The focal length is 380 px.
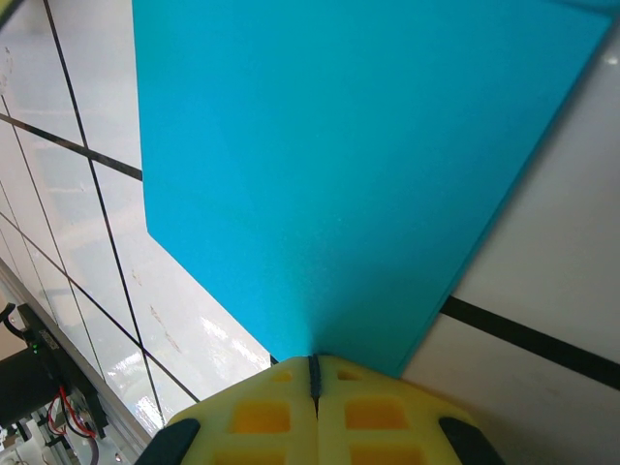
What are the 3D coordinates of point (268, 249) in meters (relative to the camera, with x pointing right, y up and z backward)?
(-0.010, -0.003, -0.090)

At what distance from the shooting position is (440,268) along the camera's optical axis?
0.202 feet

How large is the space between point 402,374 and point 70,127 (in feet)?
0.500

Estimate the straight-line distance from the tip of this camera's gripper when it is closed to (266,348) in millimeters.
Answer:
21

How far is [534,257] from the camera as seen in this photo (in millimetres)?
52

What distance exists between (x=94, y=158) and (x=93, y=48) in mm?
44

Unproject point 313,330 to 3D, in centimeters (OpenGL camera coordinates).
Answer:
(0.1, -2.2, -9.1)

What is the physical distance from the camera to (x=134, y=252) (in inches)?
5.99

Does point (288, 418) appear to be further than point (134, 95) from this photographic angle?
No

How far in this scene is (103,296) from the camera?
209mm

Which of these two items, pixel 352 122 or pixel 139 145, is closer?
pixel 352 122

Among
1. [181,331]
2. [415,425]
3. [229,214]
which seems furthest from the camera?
[181,331]

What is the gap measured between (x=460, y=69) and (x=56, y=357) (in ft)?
1.499

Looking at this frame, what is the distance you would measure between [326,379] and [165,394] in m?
0.155

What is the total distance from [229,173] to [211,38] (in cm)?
2.8

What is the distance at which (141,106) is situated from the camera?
0.105 metres

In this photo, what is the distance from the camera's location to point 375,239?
6.8 cm

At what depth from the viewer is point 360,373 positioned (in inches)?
3.12

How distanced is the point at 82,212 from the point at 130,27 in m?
0.111

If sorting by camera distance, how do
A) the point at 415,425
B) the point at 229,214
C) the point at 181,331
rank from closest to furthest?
the point at 415,425 → the point at 229,214 → the point at 181,331

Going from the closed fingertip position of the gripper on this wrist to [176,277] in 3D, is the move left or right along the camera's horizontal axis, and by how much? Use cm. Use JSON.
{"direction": "left", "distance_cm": 4.8}

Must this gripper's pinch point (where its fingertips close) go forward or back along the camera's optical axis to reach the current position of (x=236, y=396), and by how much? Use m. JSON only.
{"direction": "back", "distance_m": 0.022}

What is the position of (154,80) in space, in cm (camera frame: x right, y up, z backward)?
(-3.9, 4.0, -9.6)

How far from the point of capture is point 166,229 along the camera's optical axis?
0.123 m

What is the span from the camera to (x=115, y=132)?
0.406 feet

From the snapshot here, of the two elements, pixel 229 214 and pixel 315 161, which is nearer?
pixel 315 161

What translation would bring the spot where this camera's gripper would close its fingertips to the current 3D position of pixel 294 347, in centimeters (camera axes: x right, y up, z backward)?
(-0.6, 0.6, -0.5)
